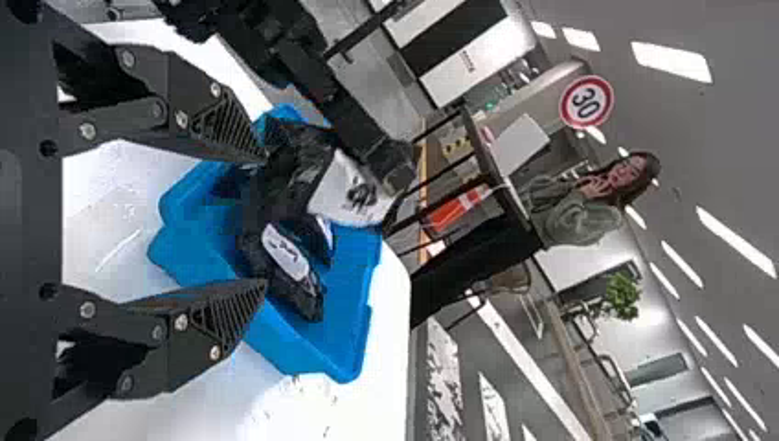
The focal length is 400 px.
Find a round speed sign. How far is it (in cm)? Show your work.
Pixel: (585, 101)
Endpoints: (561, 101), (612, 101)
Span in pixels = 612 - 561 = 51 px
Physical span ~ 40.2 cm
Distance = focal length * physical span / span in pixels = 400 * 40.2 / 51 = 315.3 cm
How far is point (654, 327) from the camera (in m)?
6.912
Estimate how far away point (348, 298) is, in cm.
48.6
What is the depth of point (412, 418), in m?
1.966
